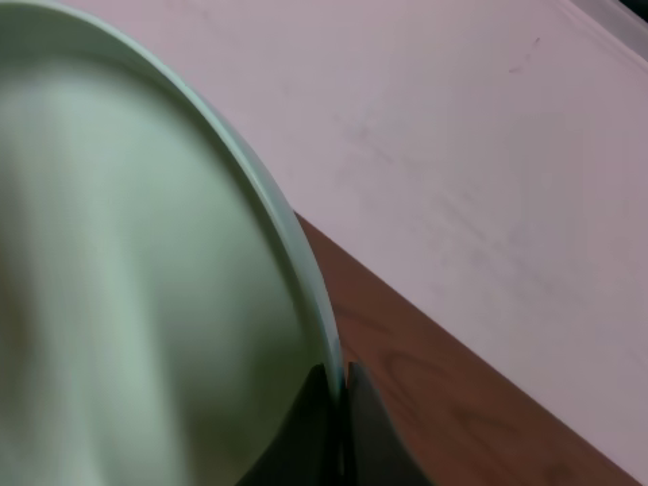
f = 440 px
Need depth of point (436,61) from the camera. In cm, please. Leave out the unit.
42.4
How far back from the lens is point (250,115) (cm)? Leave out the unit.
52.7
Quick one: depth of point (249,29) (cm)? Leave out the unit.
47.7
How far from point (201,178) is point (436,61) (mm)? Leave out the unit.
374
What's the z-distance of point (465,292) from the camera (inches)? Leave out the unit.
20.9
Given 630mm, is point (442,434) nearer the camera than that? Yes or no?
Yes
